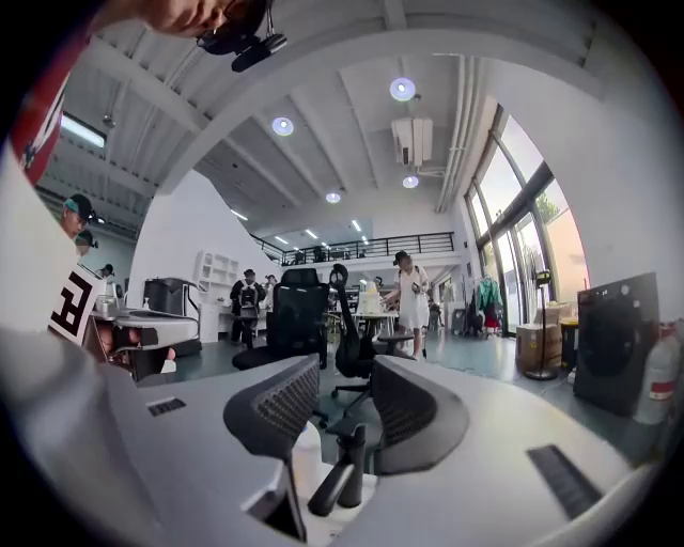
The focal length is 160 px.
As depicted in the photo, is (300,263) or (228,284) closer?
(228,284)

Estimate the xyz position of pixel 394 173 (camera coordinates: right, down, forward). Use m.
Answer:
(1.991, -4.144, 5.716)

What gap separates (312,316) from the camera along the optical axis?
1.307 metres

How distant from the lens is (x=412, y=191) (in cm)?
627.9

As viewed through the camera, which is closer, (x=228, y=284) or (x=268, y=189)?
(x=228, y=284)

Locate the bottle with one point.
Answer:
(301, 450)

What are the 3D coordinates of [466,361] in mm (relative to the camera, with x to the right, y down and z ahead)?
(1818, 1283, 1922)

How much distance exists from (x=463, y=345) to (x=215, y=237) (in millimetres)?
6025

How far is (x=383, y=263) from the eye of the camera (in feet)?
20.418

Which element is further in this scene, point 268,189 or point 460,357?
point 268,189

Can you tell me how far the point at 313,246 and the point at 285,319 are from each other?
7.162 meters

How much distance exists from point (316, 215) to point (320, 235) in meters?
1.027

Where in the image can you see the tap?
[344,475]

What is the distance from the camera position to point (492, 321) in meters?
3.002

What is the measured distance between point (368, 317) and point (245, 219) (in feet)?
31.781

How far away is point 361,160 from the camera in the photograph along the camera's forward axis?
543.6 cm

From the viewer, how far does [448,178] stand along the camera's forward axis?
4308mm

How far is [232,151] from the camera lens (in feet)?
13.900

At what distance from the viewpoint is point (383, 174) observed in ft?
19.251
